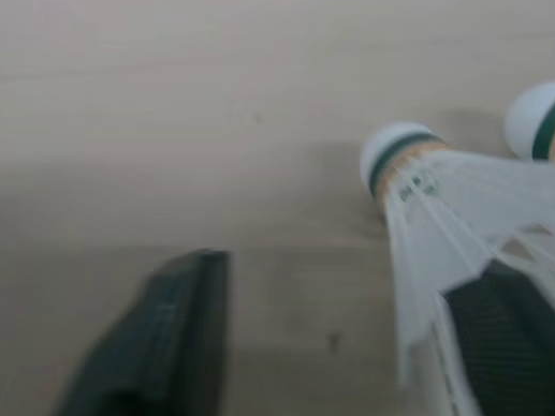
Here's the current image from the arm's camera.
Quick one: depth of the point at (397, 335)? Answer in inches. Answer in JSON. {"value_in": 4.2}
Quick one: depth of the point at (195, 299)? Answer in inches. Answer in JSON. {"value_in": 2.8}
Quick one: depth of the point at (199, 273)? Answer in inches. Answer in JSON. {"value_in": 3.0}
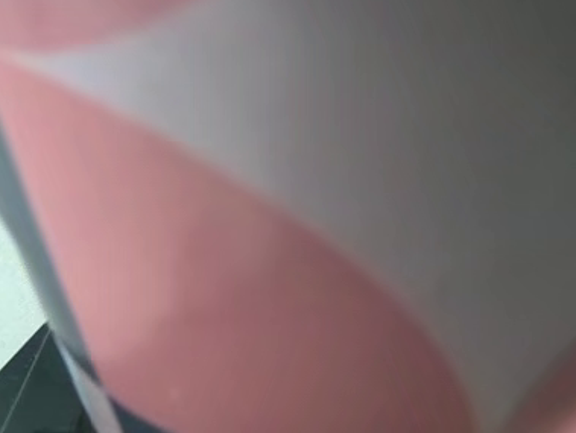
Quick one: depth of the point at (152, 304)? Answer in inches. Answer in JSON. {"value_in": 1.9}
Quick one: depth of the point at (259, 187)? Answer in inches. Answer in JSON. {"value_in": 2.6}
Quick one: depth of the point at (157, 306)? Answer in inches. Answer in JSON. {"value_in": 1.9}
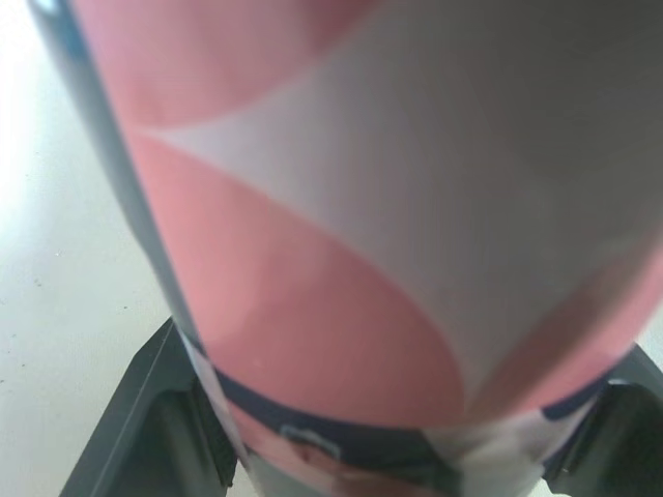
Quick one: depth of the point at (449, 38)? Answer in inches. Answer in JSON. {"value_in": 1.5}
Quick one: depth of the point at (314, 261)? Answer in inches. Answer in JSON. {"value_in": 1.9}
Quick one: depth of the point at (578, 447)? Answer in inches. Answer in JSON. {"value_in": 2.6}
